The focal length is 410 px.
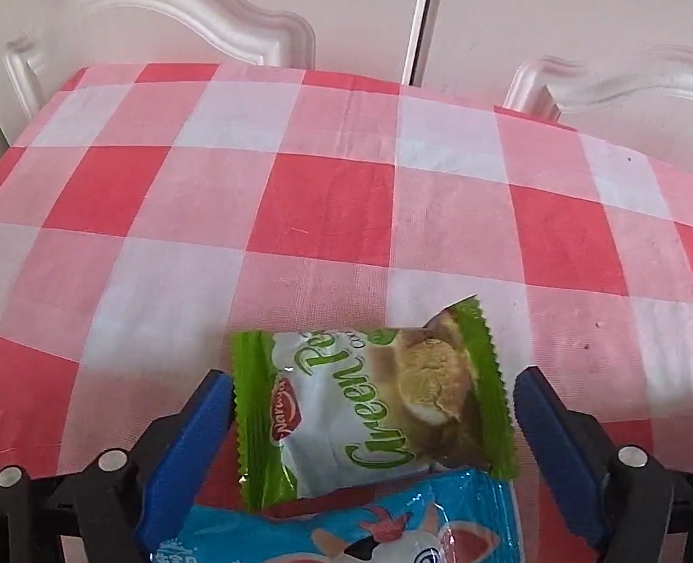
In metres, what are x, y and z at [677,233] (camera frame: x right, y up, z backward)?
(0.189, 0.026, -0.177)

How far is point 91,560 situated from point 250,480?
0.056 m

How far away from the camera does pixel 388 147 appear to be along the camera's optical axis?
19.1cm

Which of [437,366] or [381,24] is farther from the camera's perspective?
[381,24]

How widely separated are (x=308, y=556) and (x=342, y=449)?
31 mm

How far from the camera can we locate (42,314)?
0.138 m

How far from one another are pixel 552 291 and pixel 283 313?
10.8cm

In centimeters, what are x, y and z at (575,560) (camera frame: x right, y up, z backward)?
(7.6, -9.9, -10.1)

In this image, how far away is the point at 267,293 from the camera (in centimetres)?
14.9

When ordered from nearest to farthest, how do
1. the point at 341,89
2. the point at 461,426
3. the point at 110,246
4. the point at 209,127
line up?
the point at 461,426
the point at 110,246
the point at 209,127
the point at 341,89

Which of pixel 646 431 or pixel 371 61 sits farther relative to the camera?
pixel 371 61

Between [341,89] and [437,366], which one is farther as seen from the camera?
[341,89]

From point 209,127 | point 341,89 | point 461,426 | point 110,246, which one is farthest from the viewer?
point 341,89

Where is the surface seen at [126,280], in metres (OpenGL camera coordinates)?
(-0.089, 0.000, -0.148)

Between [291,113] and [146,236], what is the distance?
99mm

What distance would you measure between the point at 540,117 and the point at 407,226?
13.2cm

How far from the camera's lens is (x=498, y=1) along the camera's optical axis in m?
0.174

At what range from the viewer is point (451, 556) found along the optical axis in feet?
0.303

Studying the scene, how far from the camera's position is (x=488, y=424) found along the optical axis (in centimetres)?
10.5

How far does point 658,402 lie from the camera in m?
0.129

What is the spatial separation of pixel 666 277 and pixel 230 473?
0.213m

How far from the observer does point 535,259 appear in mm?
162

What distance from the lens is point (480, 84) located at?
0.733 ft
